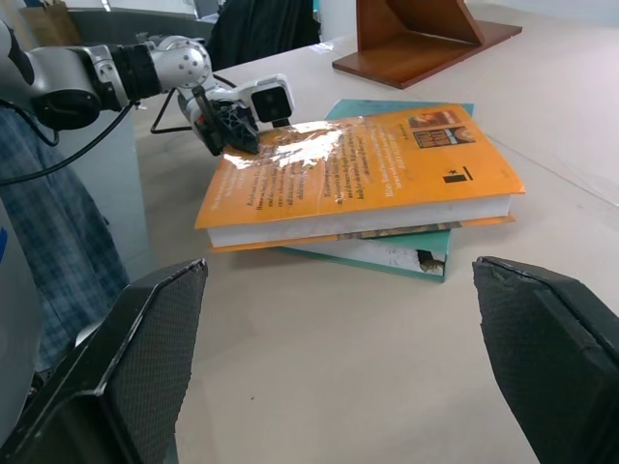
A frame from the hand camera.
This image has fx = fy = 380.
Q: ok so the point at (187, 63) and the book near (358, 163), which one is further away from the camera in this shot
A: It would be the point at (187, 63).
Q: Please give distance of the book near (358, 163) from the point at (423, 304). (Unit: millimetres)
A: Best guess: 130 mm.
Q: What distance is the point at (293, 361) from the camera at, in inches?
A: Depth: 9.7 in.
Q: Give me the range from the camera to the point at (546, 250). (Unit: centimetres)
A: Looks like 28.0 cm.
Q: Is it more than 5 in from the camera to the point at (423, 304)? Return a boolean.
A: True
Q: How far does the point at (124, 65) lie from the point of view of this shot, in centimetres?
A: It's about 37.8 cm away.
